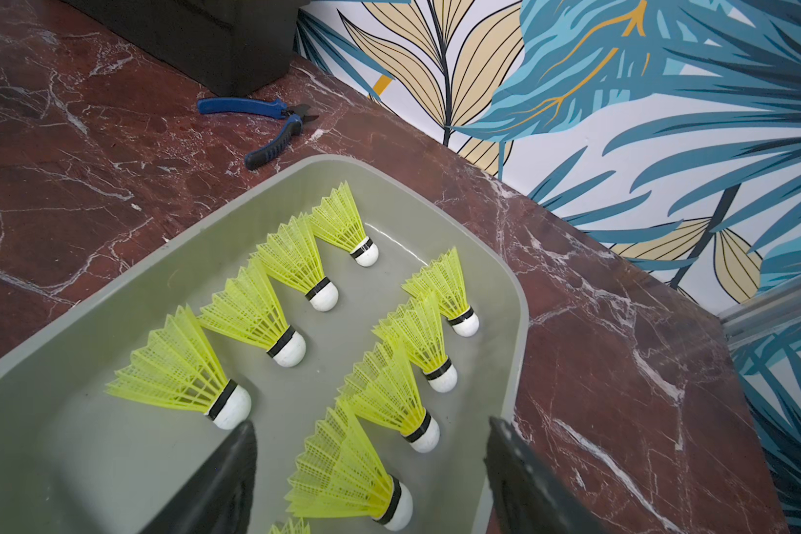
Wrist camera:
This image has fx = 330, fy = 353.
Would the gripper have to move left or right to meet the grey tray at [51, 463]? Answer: left
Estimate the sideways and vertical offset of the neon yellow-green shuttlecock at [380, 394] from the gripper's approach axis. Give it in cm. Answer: right 1 centimetre; down 10 centimetres
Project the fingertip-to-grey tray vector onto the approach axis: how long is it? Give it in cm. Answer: approx. 5 centimetres
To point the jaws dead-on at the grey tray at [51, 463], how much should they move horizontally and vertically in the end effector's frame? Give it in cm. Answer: left 19 centimetres, then down 10 centimetres
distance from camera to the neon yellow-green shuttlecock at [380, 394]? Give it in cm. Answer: approx. 23 centimetres
